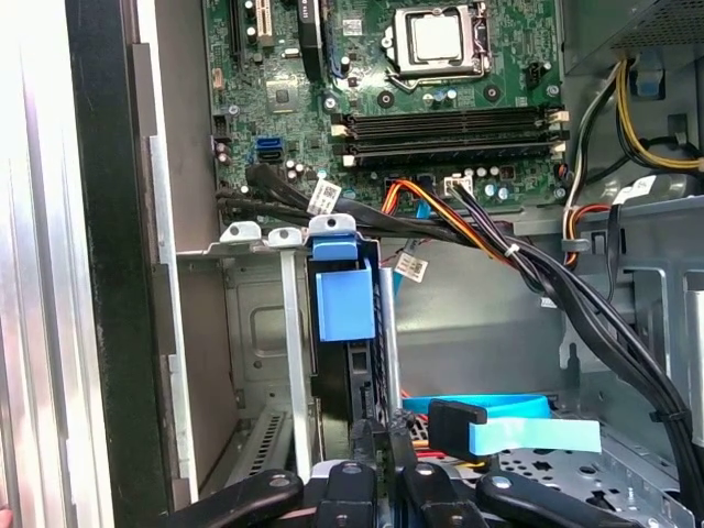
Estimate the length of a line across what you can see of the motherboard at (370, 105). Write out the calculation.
Actual span ≈ 24.2 cm
Opposite edges: (211, 105), (560, 105)
Apparent span = 560 - 211 = 349 px
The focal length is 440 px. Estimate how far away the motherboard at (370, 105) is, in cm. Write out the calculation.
Depth = focal length × actual span / apparent span = 440 × 24.2 / 349 = 30.5 cm
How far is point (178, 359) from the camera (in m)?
0.15
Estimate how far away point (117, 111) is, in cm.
14.2
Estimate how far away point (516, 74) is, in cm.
30.5
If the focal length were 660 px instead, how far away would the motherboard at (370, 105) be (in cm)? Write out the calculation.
Depth = focal length × actual span / apparent span = 660 × 24.2 / 349 = 45.8 cm
